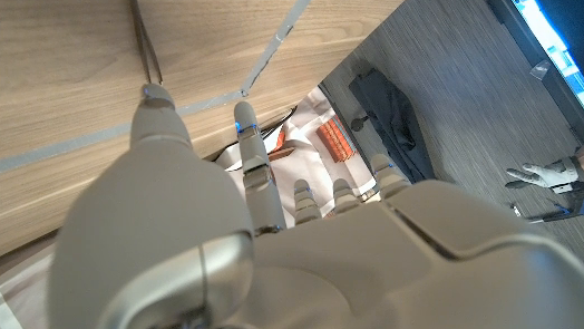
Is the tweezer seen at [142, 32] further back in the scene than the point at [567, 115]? No.
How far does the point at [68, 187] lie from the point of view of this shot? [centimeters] 24.6
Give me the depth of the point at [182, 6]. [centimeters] 13.3
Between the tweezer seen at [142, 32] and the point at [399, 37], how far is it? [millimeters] 1532
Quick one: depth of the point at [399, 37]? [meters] 1.389
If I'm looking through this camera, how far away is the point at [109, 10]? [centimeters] 11.1
